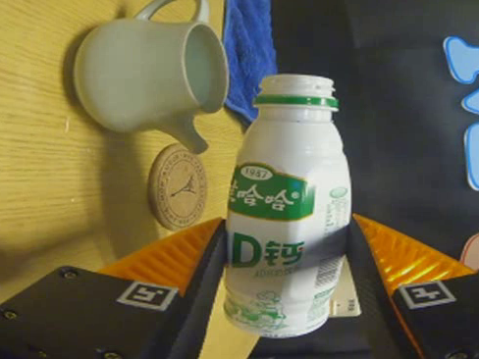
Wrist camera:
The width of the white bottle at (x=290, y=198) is 0.05 meters.
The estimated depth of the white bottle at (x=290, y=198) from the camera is 0.12 meters.
